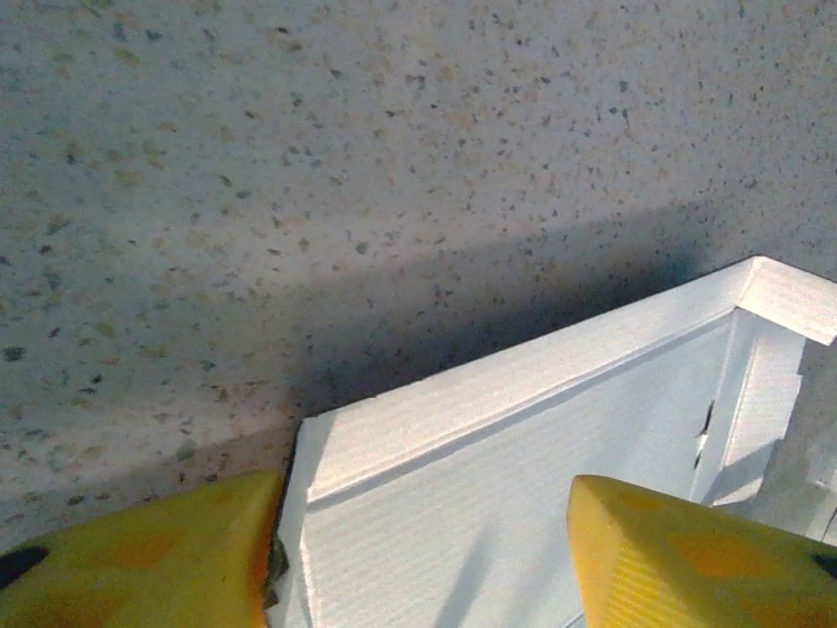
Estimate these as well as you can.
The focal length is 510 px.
How far does the paper box near (425, 506) sit from the gripper fingertips? Measure in meters.
0.056

